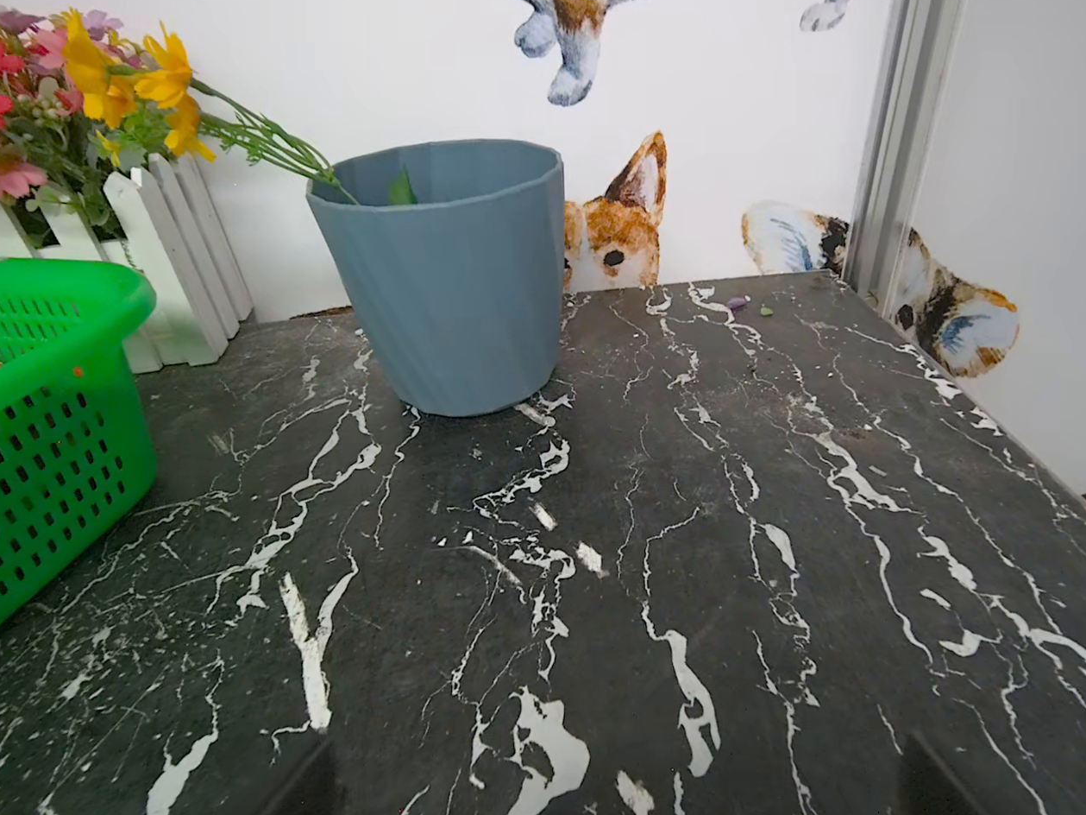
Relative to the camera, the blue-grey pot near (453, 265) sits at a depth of 28.1 cm.
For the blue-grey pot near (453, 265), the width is 11.3 cm.
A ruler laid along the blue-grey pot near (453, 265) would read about 16.9 cm.
